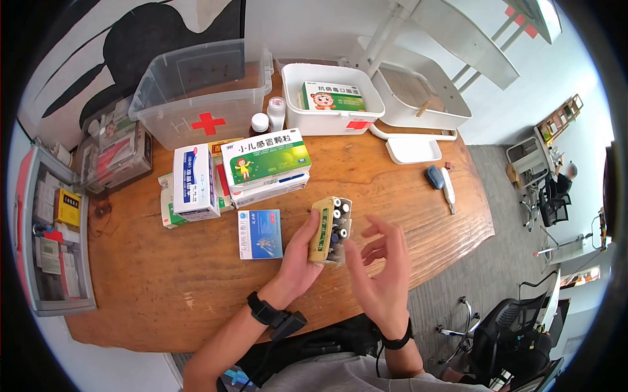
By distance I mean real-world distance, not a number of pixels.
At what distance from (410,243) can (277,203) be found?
0.320m

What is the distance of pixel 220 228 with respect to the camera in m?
0.345

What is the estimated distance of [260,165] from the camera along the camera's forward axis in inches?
12.17

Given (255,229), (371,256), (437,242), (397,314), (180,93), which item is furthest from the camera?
(437,242)

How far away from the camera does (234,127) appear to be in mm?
410

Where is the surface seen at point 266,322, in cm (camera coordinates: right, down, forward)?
(-7.8, 21.1, 27.1)

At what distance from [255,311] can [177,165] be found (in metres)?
0.258

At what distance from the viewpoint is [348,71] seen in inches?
16.48

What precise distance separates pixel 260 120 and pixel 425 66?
0.735 metres

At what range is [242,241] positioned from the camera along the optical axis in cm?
33.1

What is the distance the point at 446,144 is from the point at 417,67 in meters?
0.353

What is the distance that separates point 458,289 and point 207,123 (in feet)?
6.438

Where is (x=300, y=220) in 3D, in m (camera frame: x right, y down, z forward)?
(-0.027, 0.054, 0.389)

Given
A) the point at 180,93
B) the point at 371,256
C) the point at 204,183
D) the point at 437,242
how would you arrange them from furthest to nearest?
the point at 437,242, the point at 180,93, the point at 371,256, the point at 204,183

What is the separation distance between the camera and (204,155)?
272 millimetres

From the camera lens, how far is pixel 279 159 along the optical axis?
1.048 ft

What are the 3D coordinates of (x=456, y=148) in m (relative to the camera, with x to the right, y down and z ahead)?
(0.532, -0.165, 0.604)

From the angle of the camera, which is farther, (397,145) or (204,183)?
(397,145)

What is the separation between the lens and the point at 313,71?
41.3 centimetres

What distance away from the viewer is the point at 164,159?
351 mm

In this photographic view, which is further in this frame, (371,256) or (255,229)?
(255,229)

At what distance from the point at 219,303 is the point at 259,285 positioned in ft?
0.290

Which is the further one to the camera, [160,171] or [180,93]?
[180,93]
